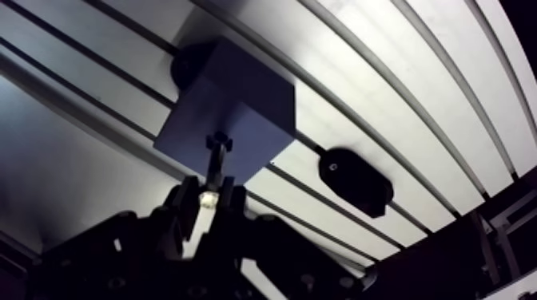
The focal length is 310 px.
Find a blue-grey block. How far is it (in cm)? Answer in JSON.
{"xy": [236, 102], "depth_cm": 18.5}
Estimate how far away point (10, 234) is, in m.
0.506
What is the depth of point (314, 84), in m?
0.258
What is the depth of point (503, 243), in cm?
197.5
